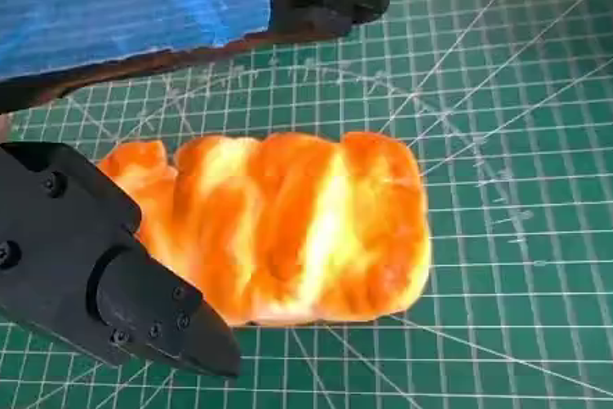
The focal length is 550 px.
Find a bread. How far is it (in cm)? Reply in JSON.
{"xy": [293, 228], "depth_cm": 15.0}
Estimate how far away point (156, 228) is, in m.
0.163
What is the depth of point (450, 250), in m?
0.181
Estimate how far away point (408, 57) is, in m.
0.222
